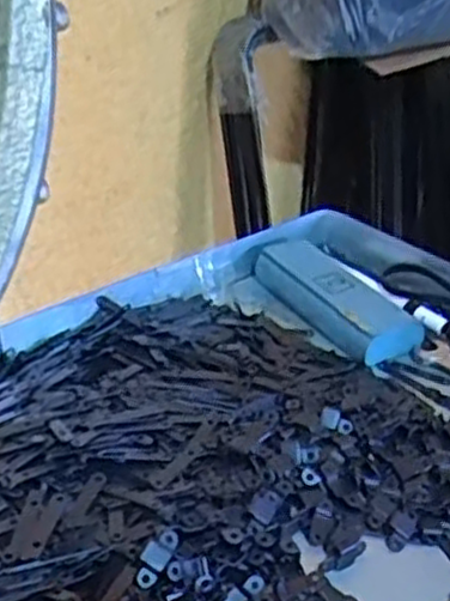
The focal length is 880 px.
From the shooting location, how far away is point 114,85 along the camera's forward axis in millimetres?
1514

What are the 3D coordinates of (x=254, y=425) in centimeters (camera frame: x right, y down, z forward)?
(1.9, 8.2, 56.9)

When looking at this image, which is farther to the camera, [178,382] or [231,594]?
[178,382]

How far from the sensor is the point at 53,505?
0.498 meters

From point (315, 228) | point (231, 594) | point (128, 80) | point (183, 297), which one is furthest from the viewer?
point (128, 80)

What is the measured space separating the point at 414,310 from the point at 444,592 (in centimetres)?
29.5

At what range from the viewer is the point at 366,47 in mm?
1390

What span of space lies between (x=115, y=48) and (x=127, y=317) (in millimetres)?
910

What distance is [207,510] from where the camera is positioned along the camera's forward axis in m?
0.502

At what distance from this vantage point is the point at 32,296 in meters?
1.538

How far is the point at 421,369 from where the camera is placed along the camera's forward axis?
67.0 centimetres

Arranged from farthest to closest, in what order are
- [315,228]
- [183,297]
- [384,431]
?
[315,228] → [183,297] → [384,431]

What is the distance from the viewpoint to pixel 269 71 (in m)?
1.715

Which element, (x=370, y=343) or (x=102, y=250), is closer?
(x=370, y=343)

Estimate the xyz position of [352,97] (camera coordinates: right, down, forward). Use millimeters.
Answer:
(241, -372, 1694)

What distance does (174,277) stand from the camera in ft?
2.387

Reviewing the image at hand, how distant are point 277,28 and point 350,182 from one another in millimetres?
406

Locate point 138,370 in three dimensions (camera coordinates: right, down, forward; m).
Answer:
(-0.060, 0.050, 0.624)

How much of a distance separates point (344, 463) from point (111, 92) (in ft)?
3.573

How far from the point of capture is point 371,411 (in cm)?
59.9

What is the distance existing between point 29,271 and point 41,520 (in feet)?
3.565

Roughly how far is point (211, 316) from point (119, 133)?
2.977 ft
